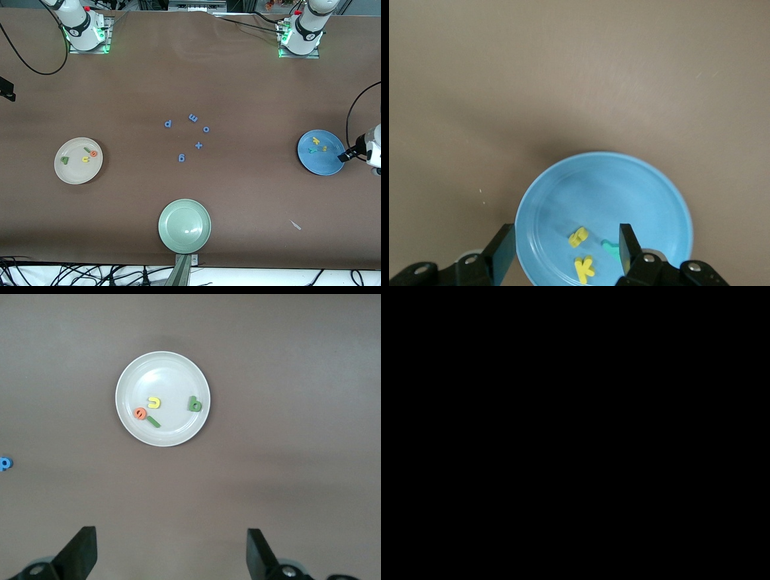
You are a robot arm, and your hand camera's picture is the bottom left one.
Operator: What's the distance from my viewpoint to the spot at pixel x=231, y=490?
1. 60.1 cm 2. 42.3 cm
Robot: 1
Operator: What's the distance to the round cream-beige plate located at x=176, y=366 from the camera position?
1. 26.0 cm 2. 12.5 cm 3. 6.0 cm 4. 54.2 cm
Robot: 4
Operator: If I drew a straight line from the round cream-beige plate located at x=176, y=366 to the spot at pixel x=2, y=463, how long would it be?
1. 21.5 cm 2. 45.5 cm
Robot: 2
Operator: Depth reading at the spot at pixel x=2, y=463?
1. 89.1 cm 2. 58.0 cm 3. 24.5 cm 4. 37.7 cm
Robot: 2
